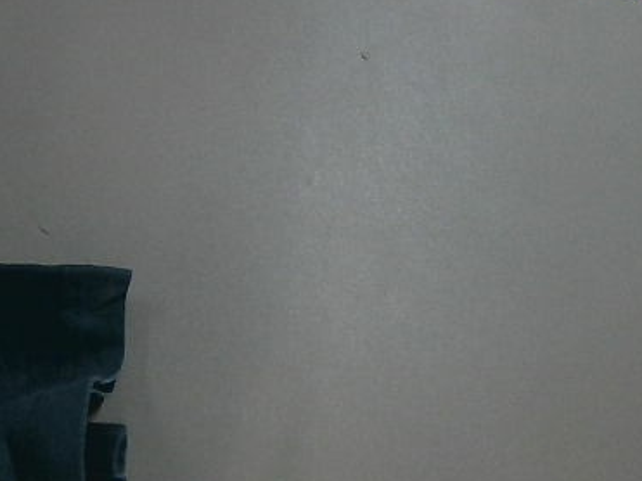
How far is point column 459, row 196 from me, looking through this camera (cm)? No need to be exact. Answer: 34 cm
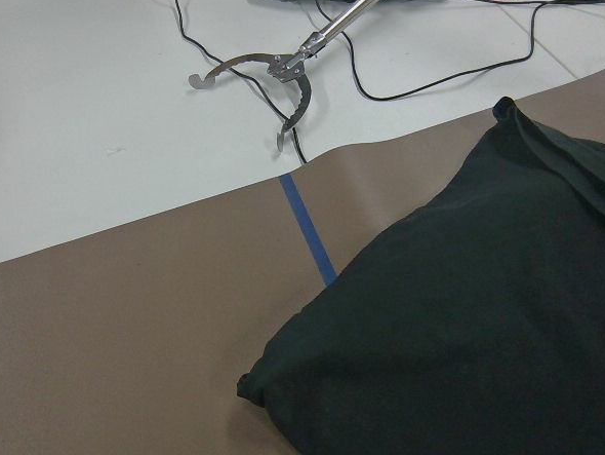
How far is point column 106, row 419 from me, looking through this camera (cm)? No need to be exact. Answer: 30 cm
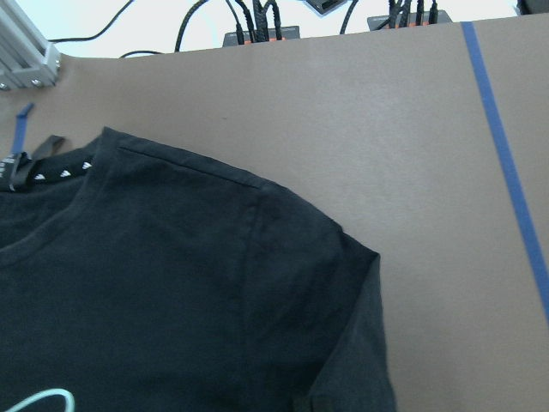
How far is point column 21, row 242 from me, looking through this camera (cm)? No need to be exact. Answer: 30 cm
